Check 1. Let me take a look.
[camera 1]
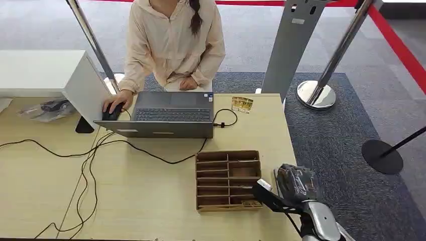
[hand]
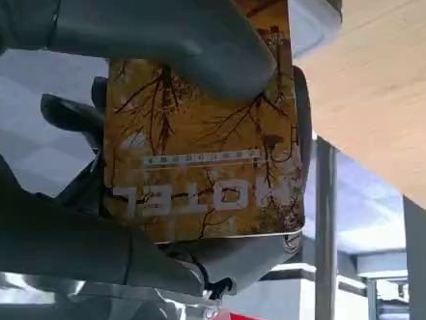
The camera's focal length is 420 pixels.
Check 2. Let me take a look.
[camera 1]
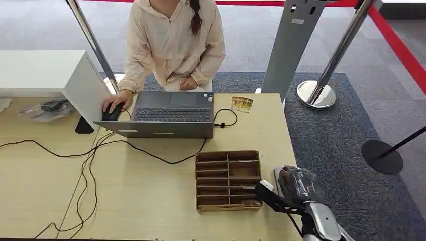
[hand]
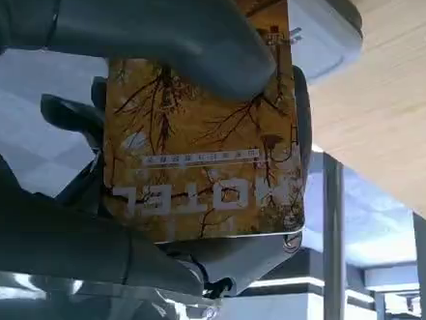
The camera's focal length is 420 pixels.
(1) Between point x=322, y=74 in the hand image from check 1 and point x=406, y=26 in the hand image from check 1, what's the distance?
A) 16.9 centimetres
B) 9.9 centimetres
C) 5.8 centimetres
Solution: C
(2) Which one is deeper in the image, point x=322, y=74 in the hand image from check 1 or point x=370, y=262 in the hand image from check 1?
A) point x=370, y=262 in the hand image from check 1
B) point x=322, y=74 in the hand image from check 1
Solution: A
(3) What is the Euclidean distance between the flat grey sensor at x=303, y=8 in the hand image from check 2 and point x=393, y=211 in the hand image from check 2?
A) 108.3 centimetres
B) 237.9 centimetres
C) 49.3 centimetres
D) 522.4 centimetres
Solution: B
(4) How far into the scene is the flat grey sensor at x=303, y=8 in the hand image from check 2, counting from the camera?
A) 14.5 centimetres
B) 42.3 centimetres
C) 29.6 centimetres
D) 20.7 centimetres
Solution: A
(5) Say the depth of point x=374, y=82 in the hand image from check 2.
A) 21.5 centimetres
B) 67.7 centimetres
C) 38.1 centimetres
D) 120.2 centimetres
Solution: A
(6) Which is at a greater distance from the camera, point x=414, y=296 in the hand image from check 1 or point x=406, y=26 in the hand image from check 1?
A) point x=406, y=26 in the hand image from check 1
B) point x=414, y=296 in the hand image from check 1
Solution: B
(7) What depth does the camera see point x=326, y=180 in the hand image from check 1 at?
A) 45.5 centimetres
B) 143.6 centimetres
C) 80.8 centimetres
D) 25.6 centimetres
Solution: B
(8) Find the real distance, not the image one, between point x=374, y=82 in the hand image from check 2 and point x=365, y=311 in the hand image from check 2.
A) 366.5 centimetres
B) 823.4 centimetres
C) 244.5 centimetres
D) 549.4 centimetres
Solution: A
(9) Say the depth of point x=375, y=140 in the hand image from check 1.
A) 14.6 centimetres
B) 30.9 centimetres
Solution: B
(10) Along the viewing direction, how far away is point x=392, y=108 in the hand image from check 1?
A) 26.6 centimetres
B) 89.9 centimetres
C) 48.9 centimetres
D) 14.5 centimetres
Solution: A
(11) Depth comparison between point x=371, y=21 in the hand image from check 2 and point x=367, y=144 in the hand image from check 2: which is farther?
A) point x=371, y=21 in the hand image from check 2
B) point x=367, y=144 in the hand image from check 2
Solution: B
